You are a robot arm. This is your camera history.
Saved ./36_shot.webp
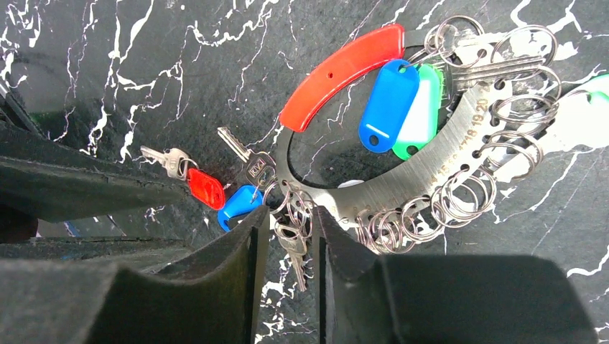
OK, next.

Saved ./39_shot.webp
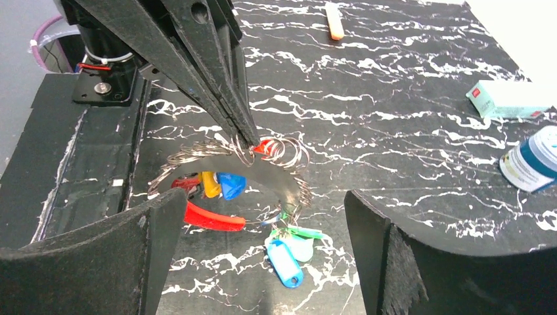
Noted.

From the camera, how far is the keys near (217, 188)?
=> approx. 197 mm
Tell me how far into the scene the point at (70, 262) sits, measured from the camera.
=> approx. 65 mm
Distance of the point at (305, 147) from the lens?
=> approx. 378 mm
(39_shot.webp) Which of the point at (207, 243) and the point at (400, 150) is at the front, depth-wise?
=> the point at (207, 243)
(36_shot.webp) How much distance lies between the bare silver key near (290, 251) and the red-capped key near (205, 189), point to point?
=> approx. 75 mm
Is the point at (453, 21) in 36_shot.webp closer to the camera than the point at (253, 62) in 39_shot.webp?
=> yep
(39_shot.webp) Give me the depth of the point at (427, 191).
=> approx. 368 mm
